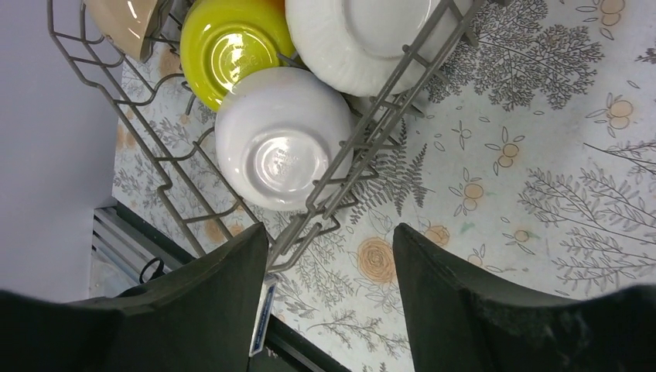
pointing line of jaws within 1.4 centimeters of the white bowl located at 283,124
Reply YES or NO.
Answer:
NO
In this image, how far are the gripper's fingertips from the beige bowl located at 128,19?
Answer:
It measures 31.6 centimeters.
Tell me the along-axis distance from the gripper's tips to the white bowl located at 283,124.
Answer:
Something like 8.6 centimeters.
